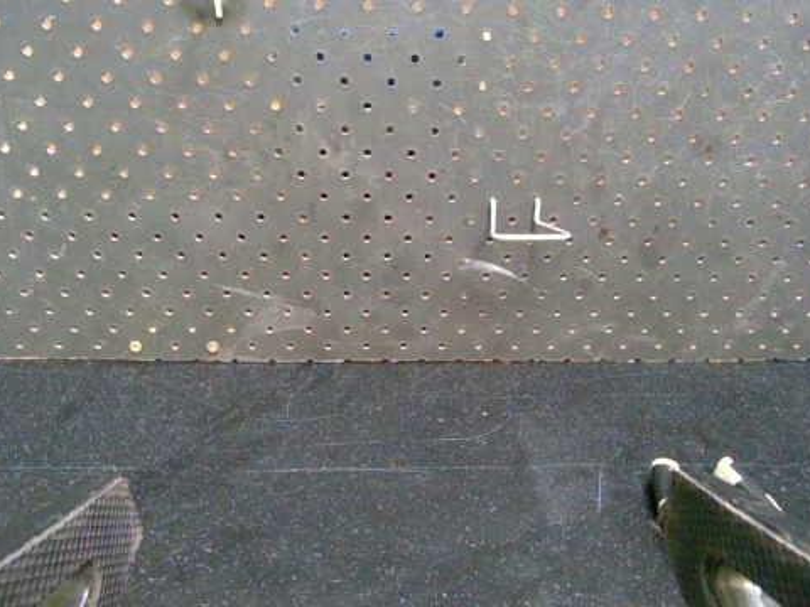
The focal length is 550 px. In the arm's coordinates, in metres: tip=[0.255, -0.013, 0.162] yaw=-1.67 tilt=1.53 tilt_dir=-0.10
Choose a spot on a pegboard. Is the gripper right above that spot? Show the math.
Pegboard: at (171, 184)
Spot straight below the gripper: below the image
Error right in the image ≈ -0.142 m
Error up in the image ≈ 0.239 m
Image right, in the arm's axes = (cos(yaw), sin(yaw)) = (cos(-1.67), sin(-1.67)) = (-0.099, -0.995)
Image up, in the arm's axes = (-sin(yaw), cos(yaw)) = (0.995, -0.099)
Move = error right * image right + error up * image up = -0.142 * (-0.099, -0.995) + 0.239 * (0.995, -0.099) = (0.252, 0.118) m
New position = tip + move = (0.255, -0.013) + (0.252, 0.118) = (0.507, 0.105) m
Length of the move = sqrt(0.252^2 + 0.118^2) = 0.278 m
Lined up (within 0.02 m)? 0.278 >= 0.02, so no
